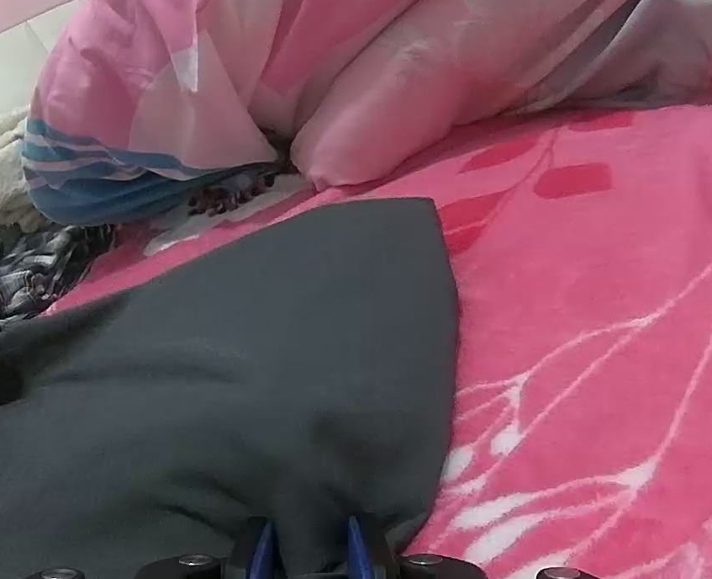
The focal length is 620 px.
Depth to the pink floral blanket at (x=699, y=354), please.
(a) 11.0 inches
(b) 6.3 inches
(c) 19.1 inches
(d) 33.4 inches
b
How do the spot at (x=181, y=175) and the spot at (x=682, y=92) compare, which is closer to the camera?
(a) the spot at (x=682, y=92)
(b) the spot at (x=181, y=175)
a
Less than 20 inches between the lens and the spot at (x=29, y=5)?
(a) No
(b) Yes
a
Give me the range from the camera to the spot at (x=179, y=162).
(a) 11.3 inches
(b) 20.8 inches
b
